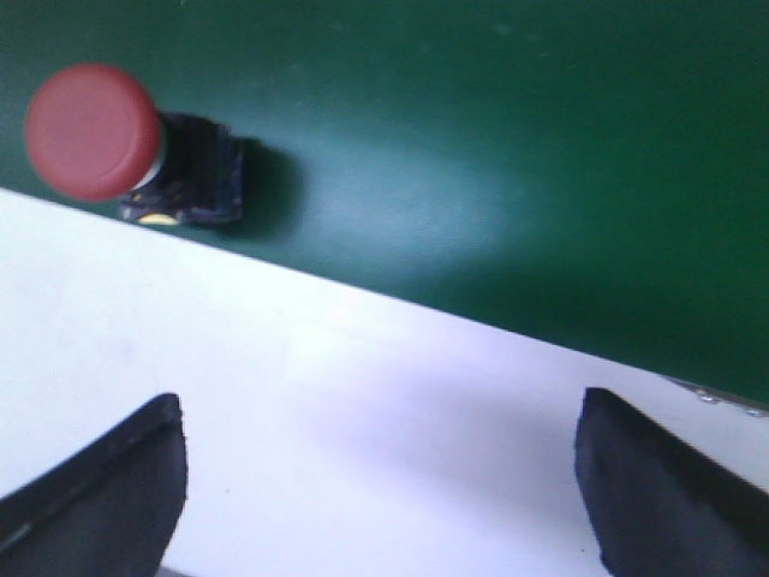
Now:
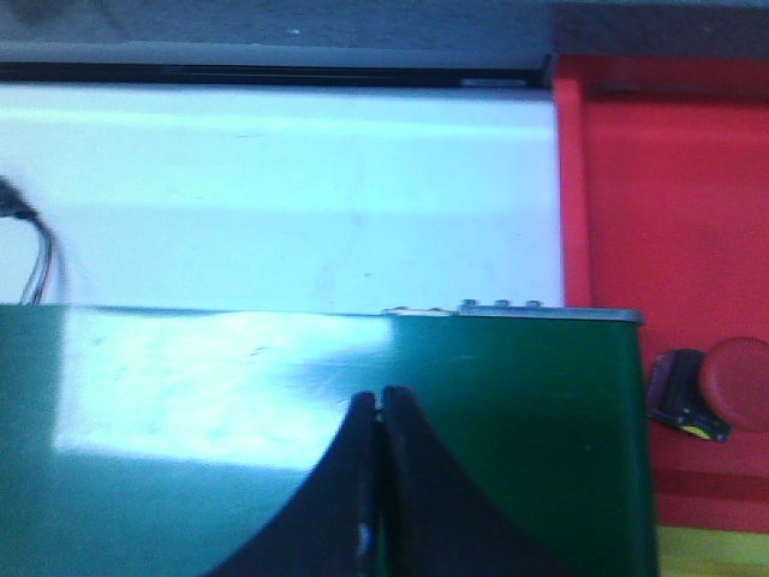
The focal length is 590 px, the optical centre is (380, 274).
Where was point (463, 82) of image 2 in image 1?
out of view
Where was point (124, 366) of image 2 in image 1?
out of view
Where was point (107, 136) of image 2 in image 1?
out of view
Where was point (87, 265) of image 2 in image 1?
out of view
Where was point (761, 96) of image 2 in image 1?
out of view
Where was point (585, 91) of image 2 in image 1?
out of view
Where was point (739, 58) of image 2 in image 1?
out of view
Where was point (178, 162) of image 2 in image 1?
out of view
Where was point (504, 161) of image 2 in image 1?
out of view
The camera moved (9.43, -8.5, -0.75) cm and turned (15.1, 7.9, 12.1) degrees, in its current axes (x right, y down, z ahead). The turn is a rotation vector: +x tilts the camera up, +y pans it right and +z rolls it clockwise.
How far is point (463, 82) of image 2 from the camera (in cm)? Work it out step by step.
Same point in image 1: out of view, so can't triangulate
Depth ≈ 36.0 cm
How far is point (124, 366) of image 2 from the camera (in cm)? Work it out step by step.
Same point in image 1: out of view, so can't triangulate
Depth ≈ 25.3 cm
